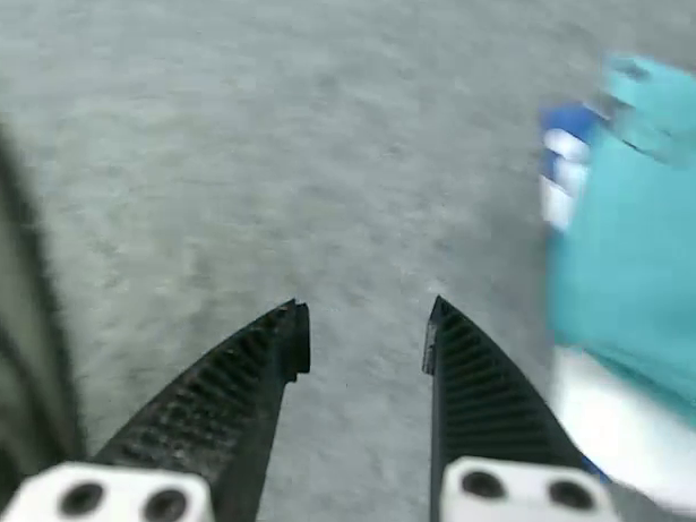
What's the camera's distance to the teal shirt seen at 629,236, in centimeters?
18.3 centimeters

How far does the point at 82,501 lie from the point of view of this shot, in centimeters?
7.4 centimeters

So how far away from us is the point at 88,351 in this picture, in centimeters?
25.2 centimeters

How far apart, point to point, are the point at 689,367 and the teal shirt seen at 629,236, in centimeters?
4.7 centimeters

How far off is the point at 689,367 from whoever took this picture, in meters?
0.164 meters

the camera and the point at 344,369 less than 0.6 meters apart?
yes

